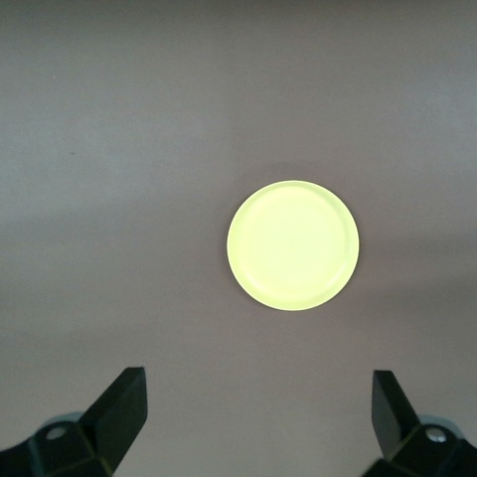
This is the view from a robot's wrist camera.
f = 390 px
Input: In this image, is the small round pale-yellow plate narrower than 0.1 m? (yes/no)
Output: no
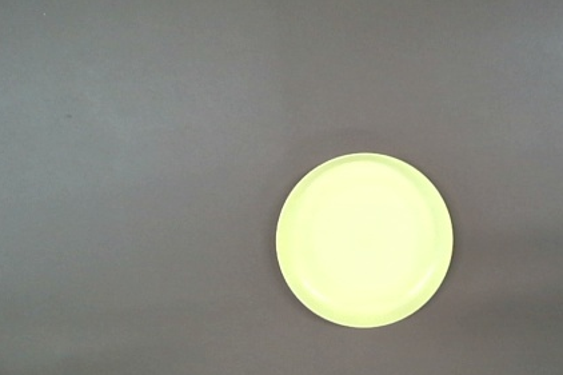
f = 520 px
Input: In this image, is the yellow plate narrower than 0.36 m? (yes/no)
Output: yes
